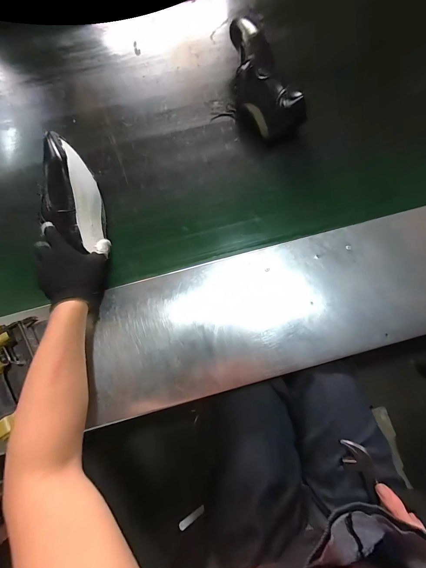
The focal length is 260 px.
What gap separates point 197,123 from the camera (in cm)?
59.3

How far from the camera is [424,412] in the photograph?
1.109m

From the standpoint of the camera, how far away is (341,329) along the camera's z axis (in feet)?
1.439

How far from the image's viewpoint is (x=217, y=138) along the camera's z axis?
1.893 ft

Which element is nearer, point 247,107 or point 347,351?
point 347,351

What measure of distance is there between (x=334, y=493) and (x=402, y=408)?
1.006m

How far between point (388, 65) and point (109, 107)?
1925 mm

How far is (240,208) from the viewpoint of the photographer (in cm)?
53.0

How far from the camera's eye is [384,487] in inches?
14.70

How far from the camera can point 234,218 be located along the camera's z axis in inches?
20.70

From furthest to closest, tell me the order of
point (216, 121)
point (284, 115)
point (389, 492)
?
point (216, 121) > point (284, 115) > point (389, 492)

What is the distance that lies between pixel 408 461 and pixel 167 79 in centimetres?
162.4

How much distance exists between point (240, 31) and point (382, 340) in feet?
2.282

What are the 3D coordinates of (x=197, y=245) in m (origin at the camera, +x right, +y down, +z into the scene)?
(-0.031, -0.078, 0.516)

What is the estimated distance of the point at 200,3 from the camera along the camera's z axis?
69.6 cm

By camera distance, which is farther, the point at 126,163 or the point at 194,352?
the point at 126,163

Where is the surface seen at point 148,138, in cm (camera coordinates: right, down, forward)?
(-14.6, -33.0, 58.2)

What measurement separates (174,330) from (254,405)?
0.200 meters

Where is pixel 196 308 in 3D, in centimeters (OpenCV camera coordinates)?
(-2.9, 4.3, 45.6)

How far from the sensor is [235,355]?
0.434 m

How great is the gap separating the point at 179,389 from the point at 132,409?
0.080 meters

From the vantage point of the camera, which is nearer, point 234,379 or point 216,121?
point 234,379

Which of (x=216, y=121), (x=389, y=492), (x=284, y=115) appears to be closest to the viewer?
(x=389, y=492)
